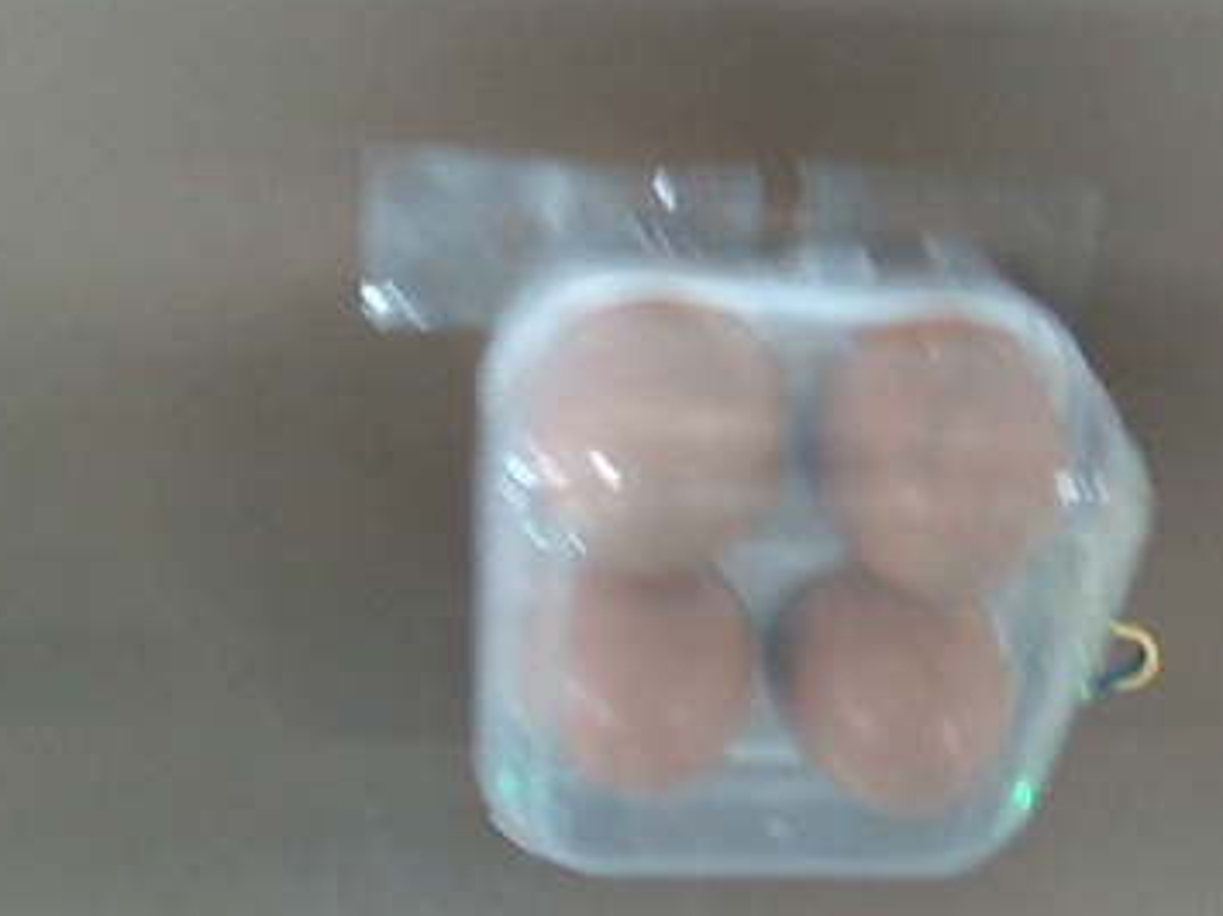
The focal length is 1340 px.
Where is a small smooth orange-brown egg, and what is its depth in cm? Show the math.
Pixel: (942, 421)
Opposite edges: (945, 321), (945, 590)
Size in pixels = 590 - 321 = 269 px
Real size ≈ 4.6 cm
Distance from the camera = focal length * real size / size in pixels = 1340 * 4.6 / 269 = 22.9 cm
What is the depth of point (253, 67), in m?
0.213
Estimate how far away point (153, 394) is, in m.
0.239
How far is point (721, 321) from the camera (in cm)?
22.6
